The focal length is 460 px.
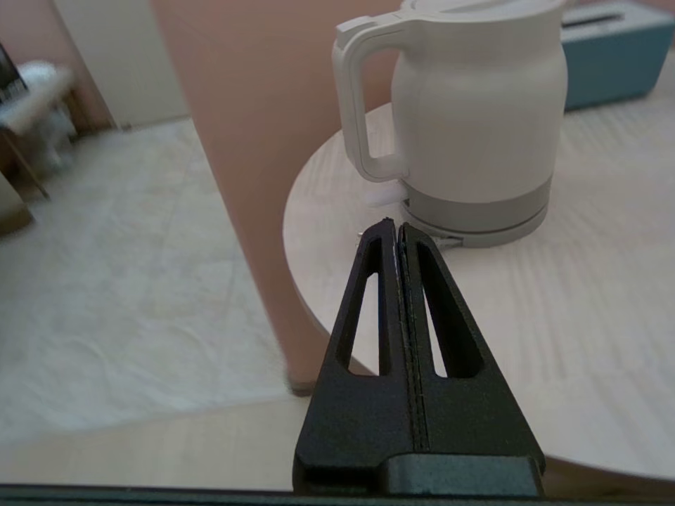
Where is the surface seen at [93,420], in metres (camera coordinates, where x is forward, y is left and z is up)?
(1.212, 0.639, -0.441)

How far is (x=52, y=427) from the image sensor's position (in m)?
1.226

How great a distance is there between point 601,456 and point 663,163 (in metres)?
0.343

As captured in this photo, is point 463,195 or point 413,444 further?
point 463,195

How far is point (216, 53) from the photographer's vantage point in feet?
2.125

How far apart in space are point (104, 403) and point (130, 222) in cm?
81.6

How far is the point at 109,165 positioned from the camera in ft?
7.297

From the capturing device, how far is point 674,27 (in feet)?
1.648

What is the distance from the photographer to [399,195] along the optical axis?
430mm

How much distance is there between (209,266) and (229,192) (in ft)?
2.709

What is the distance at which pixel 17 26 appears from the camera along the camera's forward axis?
2222 mm

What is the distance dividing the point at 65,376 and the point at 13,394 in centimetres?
15.5

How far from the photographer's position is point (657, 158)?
0.460m

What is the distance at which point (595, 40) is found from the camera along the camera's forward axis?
1.646ft

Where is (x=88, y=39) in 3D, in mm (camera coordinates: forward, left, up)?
(2279, 1211, 1045)

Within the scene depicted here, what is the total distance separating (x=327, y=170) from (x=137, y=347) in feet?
3.529

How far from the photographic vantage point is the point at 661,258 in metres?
0.359

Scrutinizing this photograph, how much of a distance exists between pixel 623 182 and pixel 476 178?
193 mm

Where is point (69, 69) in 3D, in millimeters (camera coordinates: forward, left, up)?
(2352, 1348, 925)

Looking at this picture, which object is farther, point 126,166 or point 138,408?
point 126,166

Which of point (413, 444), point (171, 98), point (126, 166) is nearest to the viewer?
point (413, 444)

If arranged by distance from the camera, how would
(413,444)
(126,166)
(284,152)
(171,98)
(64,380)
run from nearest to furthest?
(413,444) → (284,152) → (64,380) → (126,166) → (171,98)

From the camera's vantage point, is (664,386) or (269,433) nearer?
(664,386)
